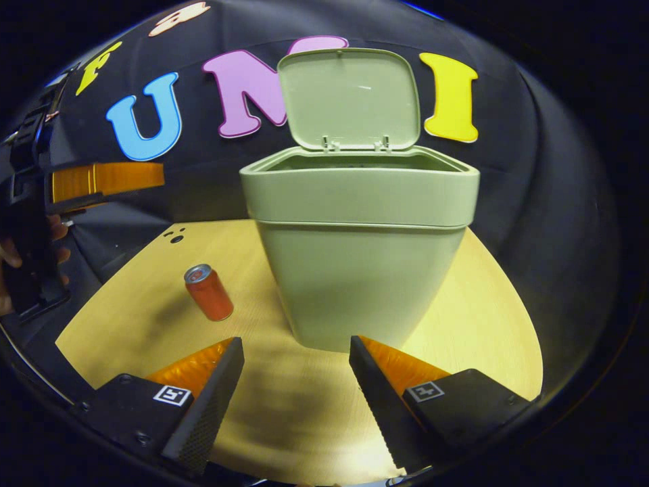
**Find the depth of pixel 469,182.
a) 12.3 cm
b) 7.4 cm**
a)

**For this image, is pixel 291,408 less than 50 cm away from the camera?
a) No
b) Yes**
b)

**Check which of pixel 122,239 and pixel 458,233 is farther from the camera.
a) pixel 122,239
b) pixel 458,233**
a)

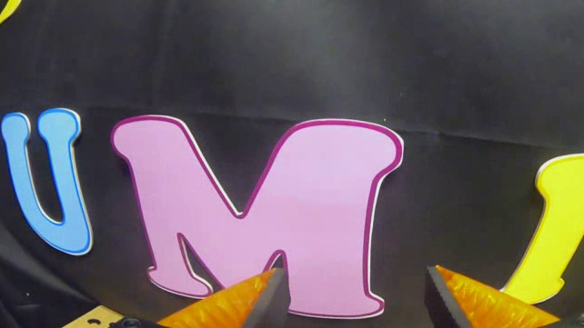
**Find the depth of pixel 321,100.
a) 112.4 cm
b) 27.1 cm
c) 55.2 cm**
b)

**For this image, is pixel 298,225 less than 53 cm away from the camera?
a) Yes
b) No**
a)

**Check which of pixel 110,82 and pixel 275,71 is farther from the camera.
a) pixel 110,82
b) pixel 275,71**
a)

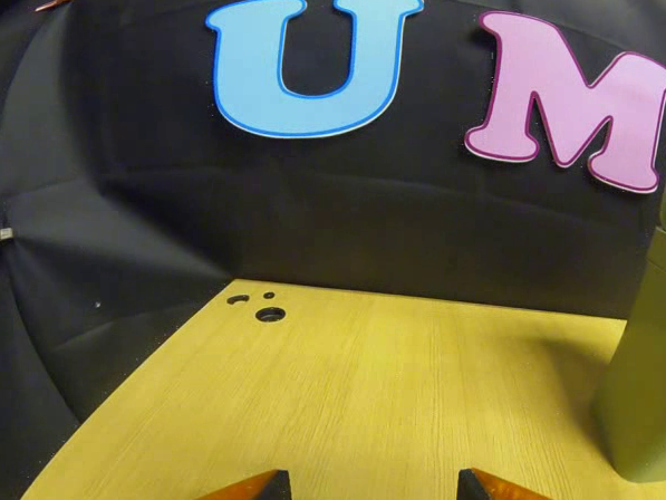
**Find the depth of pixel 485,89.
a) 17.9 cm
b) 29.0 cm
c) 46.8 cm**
c)

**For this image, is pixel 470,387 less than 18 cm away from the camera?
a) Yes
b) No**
b)

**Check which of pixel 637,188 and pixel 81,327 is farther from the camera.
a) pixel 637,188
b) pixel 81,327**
b)

